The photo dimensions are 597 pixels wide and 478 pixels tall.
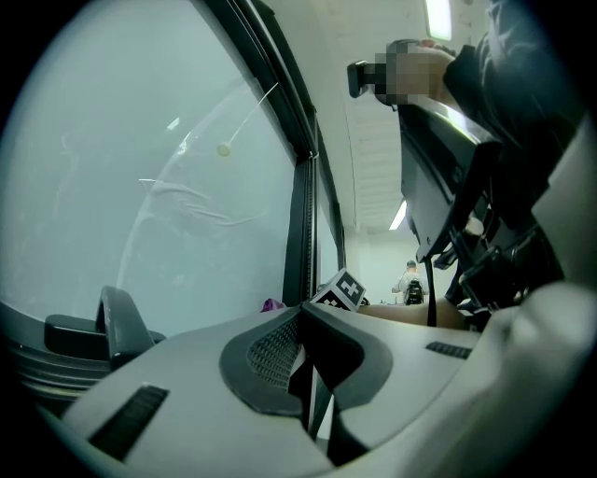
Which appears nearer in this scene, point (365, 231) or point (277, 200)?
point (277, 200)

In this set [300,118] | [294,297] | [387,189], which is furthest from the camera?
[387,189]

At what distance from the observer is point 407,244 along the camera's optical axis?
294.5cm

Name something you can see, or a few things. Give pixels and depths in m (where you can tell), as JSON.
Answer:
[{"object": "person", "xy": [410, 279]}, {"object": "cloth", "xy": [271, 305], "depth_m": 0.329}]

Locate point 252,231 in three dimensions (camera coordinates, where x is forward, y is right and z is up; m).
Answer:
(0.320, -0.111, 0.017)

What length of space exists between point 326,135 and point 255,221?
156.7cm

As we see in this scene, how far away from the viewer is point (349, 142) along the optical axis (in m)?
1.437

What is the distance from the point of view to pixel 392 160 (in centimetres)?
171.0

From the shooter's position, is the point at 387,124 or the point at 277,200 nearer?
the point at 277,200

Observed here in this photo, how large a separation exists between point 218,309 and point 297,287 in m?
0.247

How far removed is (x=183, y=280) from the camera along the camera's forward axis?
0.520 ft

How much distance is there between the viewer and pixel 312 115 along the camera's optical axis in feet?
3.042

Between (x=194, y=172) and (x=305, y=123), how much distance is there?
0.551 metres

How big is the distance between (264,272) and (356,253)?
117.57 inches

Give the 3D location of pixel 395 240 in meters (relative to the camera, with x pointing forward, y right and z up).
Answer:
(3.057, 2.318, -0.048)

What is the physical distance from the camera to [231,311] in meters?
0.231

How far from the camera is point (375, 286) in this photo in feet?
9.163

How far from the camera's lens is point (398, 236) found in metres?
3.068
